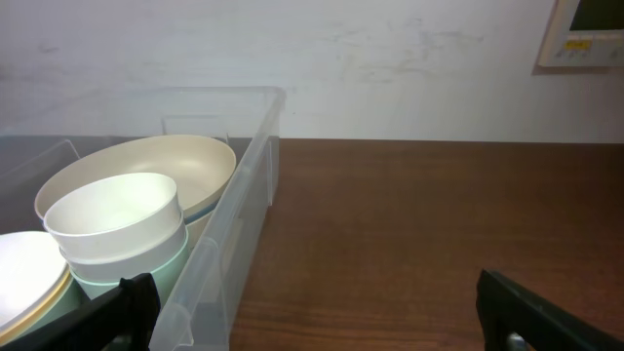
Is the white bowl at (115,215) beyond where the jaws end up after a 340 mm advance along their pointing direction?
Options: Yes | No
No
how far is the hand from the large bowl at (193,159) at the finger tips
Options: 372 mm | 244 mm
372 mm
Which way is the white bowl at (115,215), left or right of the gripper jaws?
Options: right | left
left
